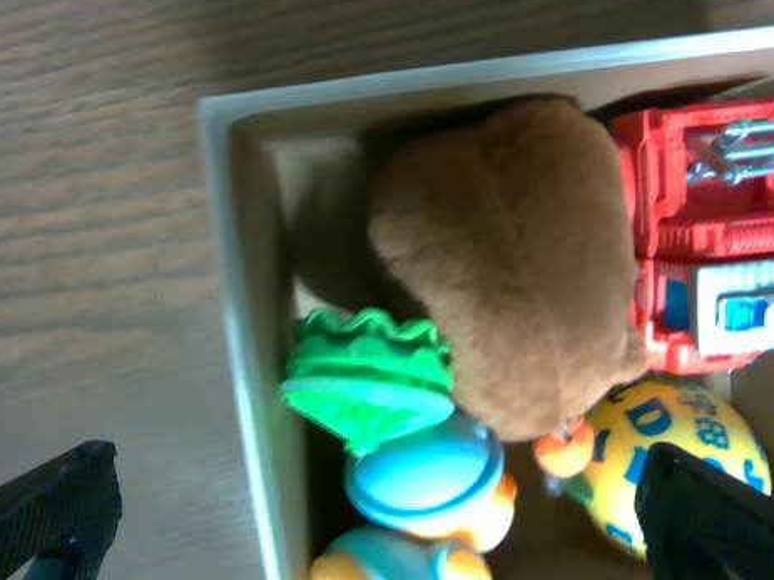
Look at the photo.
Where's the brown plush toy located at 502,238 relative to the claw, left or right? Answer: right
Tell me whether the jaws would still fall short of the brown plush toy located at 502,238 once pushed 2.9 cm along their axis. Return a boolean. Answer: true
find the forward offset of the green toy located at 368,385 from the fingertips along the gripper's pointing direction Answer: Close to 4.5 cm.
Please check if the fingers are aligned to the green toy located at 368,385 within 2.7 cm. Return a boolean. Answer: true
